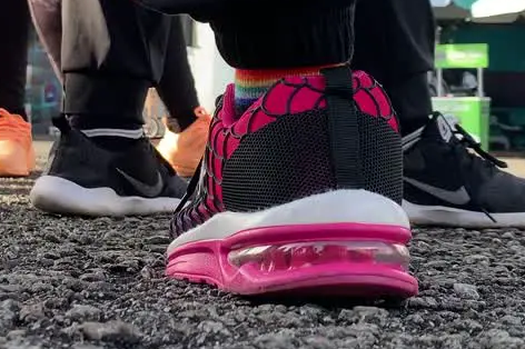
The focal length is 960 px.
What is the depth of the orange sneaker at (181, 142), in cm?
249.4
